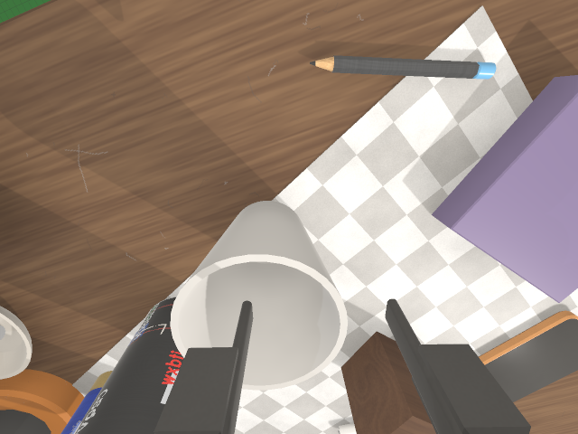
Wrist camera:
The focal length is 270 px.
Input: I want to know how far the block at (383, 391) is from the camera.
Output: Depth: 19.2 cm.
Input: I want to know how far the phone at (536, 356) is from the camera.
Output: Depth: 23.3 cm.
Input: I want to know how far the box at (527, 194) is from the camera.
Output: Depth: 15.8 cm.
